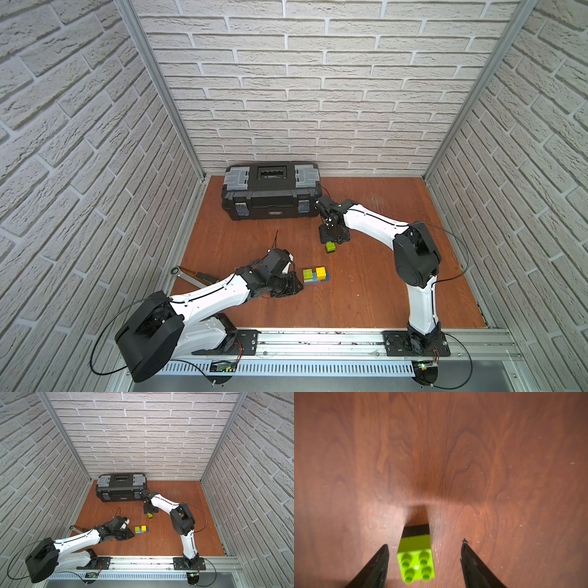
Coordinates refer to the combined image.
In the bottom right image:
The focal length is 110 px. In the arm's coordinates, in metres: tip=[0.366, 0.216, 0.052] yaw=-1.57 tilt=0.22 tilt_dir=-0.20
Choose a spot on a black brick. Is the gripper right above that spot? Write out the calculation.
Black brick: at (415, 531)
Going straight down, the gripper lands at: (428, 546)
Offset right in the picture ≈ -0.013 m
Offset up in the picture ≈ -0.001 m
Picture right, in the arm's axes = (cos(yaw), sin(yaw)) = (cos(-1.57), sin(-1.57)) = (0.001, -1.000)
Picture up, in the arm's axes = (-sin(yaw), cos(yaw)) = (1.000, 0.001)
Move = offset right * picture right + offset up * picture up = -0.013 * (0.001, -1.000) + (-0.001) * (1.000, 0.001) = (-0.001, 0.013) m
Goal = tip + move = (0.366, 0.216) + (-0.001, 0.013) = (0.365, 0.229) m
Distance to move = sqrt((-0.001)^2 + 0.013^2) = 0.013 m
Lined up (within 0.02 m)? 0.013 < 0.02, so yes
